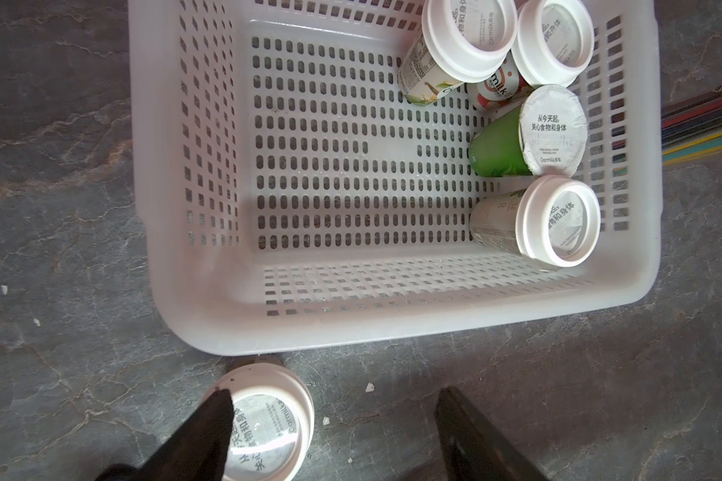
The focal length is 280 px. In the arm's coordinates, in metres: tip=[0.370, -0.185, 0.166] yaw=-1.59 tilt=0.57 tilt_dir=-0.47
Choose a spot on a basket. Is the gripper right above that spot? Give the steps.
Basket: at (309, 189)
Spot straight below the gripper: (310, 353)
Gap right in the picture ≈ 0.018 m
Gap up in the picture ≈ 0.102 m
Picture right, in the arm's axes = (cos(yaw), sin(yaw)) = (cos(-1.59), sin(-1.59)) = (-0.019, -1.000)
Picture up, in the arm's axes = (-sin(yaw), cos(yaw)) = (1.000, -0.019)
Move = gap right × picture right + gap up × picture up = 0.018 × (-0.019, -1.000) + 0.102 × (1.000, -0.019) = (0.102, -0.020) m
Target = tip + move = (0.370, -0.185) + (0.102, -0.020) = (0.472, -0.205) m
Distance to move = √(0.102² + (-0.020)²) = 0.104 m
Lined up (within 0.02 m)? 0.104 ≥ 0.02, so no
